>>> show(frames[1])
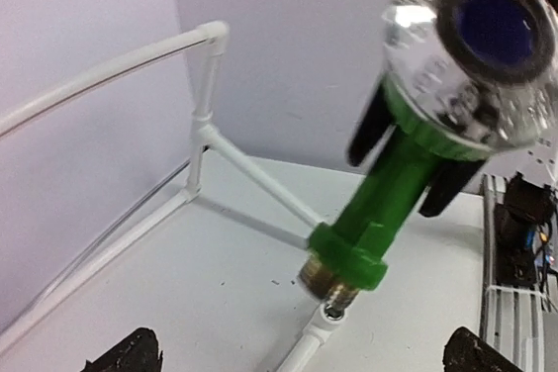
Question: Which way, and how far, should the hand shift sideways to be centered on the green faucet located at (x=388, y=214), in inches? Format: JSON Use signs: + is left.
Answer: {"left_in": -1.0}

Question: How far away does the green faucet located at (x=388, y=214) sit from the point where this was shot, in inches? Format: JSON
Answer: {"estimate_in": 4.1}

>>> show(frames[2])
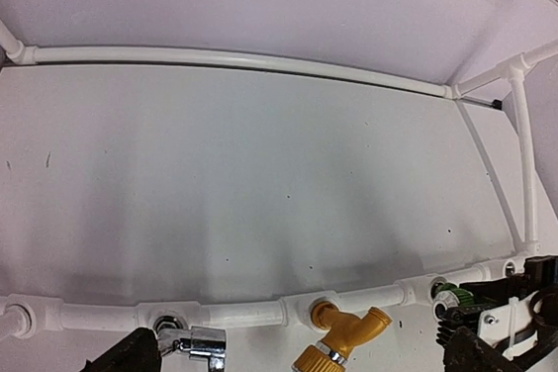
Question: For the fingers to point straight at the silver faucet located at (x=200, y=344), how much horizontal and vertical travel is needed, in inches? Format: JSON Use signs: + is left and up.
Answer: {"left_in": 3.3, "up_in": -5.3}

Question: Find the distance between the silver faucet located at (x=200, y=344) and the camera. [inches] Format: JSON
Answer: {"estimate_in": 9.3}

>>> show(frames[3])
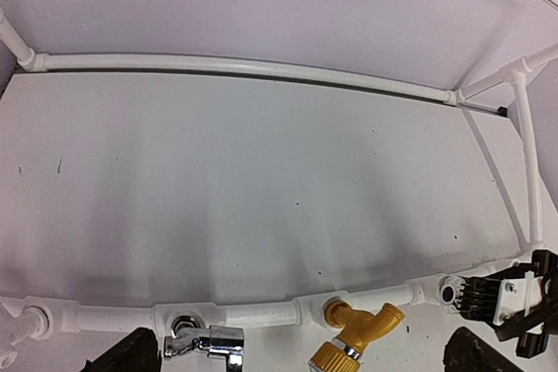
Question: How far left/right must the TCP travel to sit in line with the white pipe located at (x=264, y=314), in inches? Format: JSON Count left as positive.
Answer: {"left_in": 1.8}

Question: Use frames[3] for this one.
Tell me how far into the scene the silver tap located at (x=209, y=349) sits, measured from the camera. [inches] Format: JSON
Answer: {"estimate_in": 9.6}

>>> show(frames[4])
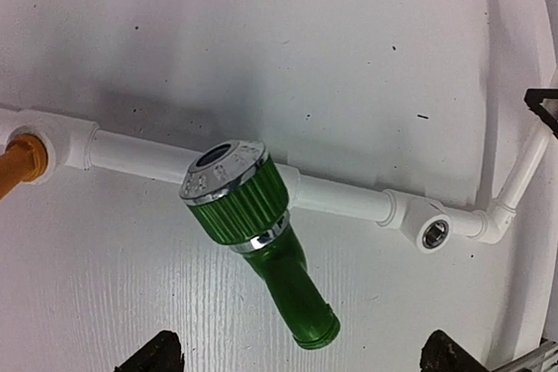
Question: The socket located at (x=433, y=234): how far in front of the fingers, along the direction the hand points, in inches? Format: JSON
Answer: {"estimate_in": 6.2}

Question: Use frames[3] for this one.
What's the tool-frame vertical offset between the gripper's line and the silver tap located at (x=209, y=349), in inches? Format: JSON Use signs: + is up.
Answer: {"up_in": -5.6}

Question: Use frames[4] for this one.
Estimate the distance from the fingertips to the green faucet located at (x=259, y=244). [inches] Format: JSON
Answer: {"estimate_in": 1.8}

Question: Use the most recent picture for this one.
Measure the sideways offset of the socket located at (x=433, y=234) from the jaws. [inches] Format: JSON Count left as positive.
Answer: {"left_in": -4.2}

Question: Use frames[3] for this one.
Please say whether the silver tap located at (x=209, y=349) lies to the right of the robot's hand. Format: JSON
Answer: {"estimate": false}

